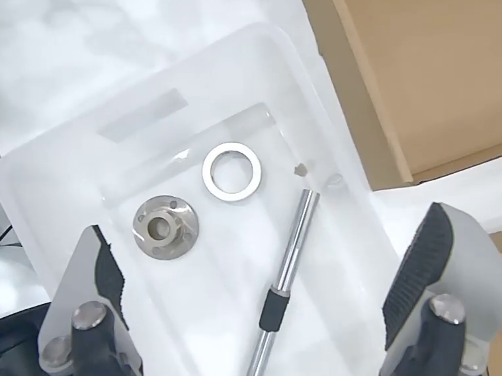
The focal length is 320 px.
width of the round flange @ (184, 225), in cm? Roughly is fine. roughly 5 cm
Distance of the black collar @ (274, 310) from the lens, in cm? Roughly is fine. Estimated at 26 cm.
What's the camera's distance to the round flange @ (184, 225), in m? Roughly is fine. 0.27 m, roughly.
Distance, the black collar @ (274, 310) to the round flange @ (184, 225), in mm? Best guess: 104 mm.
